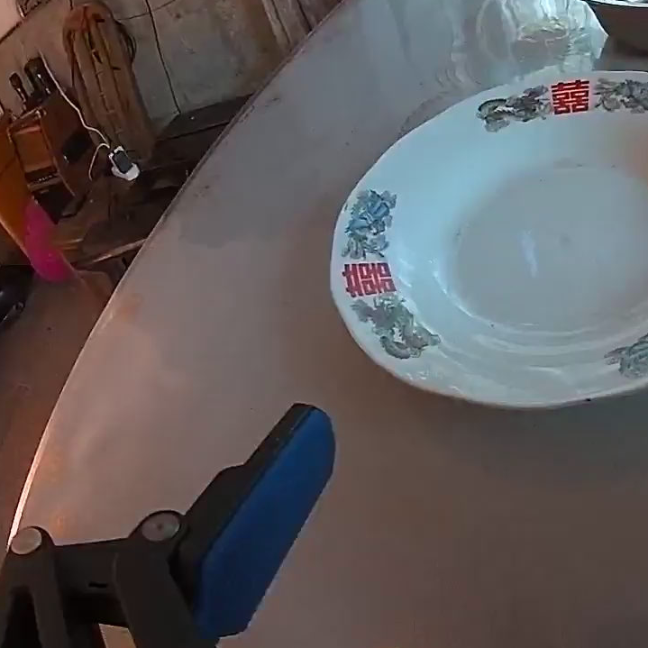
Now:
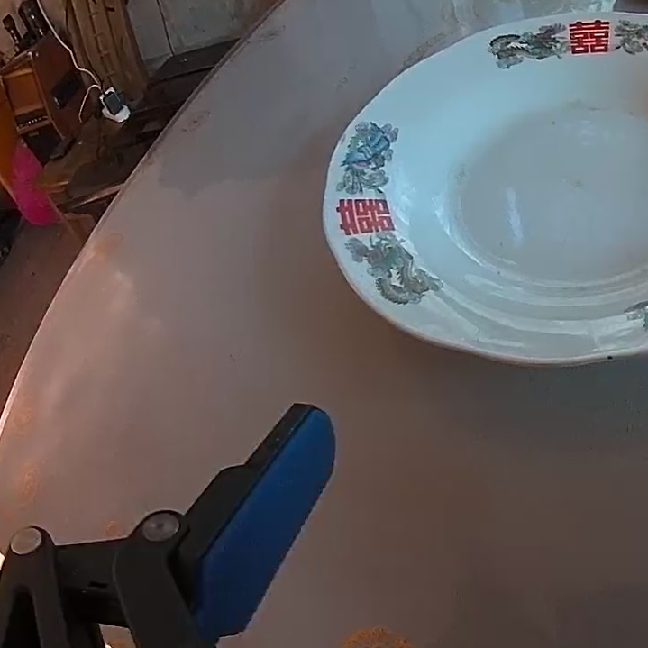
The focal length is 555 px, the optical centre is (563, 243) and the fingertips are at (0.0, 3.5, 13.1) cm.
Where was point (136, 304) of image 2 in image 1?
[159, 360]
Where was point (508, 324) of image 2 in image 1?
[499, 373]
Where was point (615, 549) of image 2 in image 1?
[606, 571]
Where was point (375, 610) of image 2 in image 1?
[388, 631]
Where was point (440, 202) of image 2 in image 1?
[438, 263]
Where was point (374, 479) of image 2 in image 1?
[383, 513]
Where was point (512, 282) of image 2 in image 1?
[503, 334]
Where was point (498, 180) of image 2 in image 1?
[492, 238]
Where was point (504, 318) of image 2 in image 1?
[495, 368]
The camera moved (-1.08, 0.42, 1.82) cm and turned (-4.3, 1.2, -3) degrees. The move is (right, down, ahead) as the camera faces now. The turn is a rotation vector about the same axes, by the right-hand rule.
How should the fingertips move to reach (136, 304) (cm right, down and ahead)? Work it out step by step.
In image 1: (159, 360)
Lens distortion: too large to triangulate
Depth by eye ~ 22.8 cm
Right of the camera ~ -22.6 cm
Down from the camera ~ 3.2 cm
Offset = (right, down, depth) - fingertips = (-22.6, 3.2, 22.8) - (0.0, 3.5, 13.1) = (-22.6, -0.3, 9.7) cm
Between the fingers? no
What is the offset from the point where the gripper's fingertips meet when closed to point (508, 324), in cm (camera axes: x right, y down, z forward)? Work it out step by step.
In image 1: (499, 373)
Lens distortion: too large to triangulate
Depth by eye ~ 16.5 cm
Right of the camera = (x - centre x) * depth / focal length = (508 - 563) * 16.5 / 555 = -1.6 cm
Down from the camera = (y - centre y) * depth / focal length = (324 - 243) * 16.5 / 555 = 2.4 cm
Offset = (right, down, depth) - fingertips = (-1.6, 2.4, 16.5) - (0.0, 3.5, 13.1) = (-1.6, -1.1, 3.4) cm
Between the fingers? no
